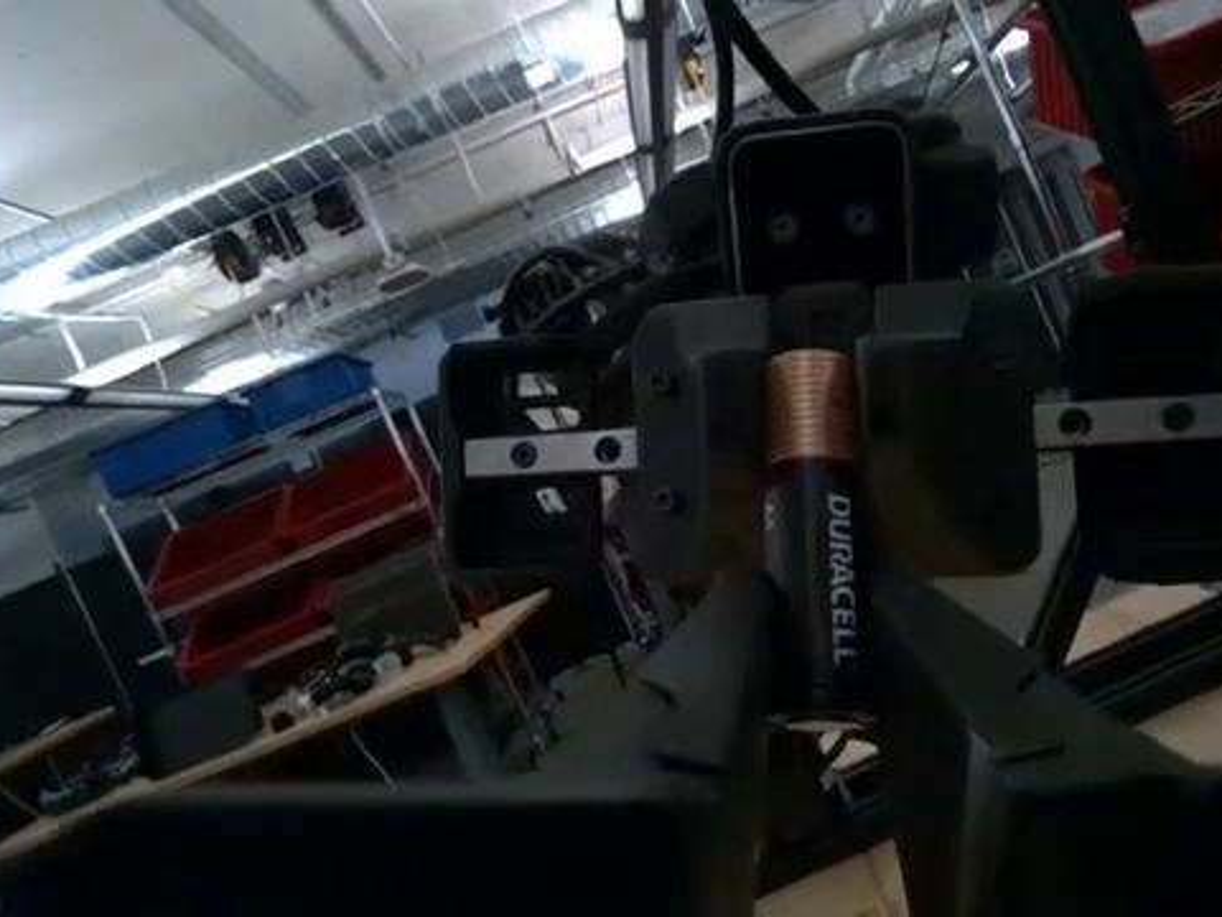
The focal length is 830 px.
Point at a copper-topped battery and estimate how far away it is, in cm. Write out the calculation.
Position in the image: (808, 378)
Endpoints: (766, 407), (853, 404)
Size in pixels = √((853 − 766)² + (407 − 404)²) = 87 px
Actual size ≈ 1.2 cm
Distance from the camera = focal length × actual size / size in pixels = 830 × 1.2 / 87 = 11.4 cm
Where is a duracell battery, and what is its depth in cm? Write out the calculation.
Position in the image: (815, 492)
Endpoints: (768, 537), (862, 529)
Size in pixels = √((862 − 768)² + (537 − 529)²) = 94 px
Actual size ≈ 1.2 cm
Distance from the camera = focal length × actual size / size in pixels = 830 × 1.2 / 94 = 10.6 cm
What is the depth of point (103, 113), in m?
3.168
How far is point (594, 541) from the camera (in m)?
0.195
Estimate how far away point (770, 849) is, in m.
0.507
